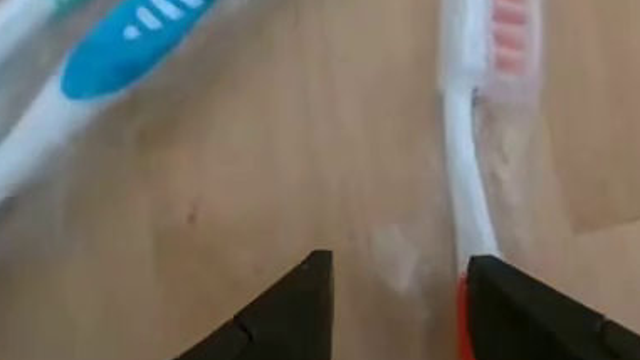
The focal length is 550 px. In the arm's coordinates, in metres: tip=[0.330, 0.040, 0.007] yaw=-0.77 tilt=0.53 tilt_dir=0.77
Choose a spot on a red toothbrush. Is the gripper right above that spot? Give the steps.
Red toothbrush: pixel (466, 164)
Spot straight below the gripper: (390, 272)
Offset right in the picture ≈ 0.017 m
Offset up in the picture ≈ 0.023 m
Picture right, in the arm's axes = (cos(yaw), sin(yaw)) = (cos(-0.77), sin(-0.77)) = (0.718, -0.696)
Picture up, in the arm's axes = (-sin(yaw), cos(yaw)) = (0.696, 0.718)
Move = offset right × picture right + offset up × picture up = 0.017 × (0.718, -0.696) + 0.023 × (0.696, 0.718) = (0.028, 0.005) m
Target = tip + move = (0.330, 0.040) + (0.028, 0.005) = (0.358, 0.045) m
Distance to move = √(0.028² + 0.005²) = 0.028 m
Lined up (within 0.02 m)? 0.028 ≥ 0.02, so no
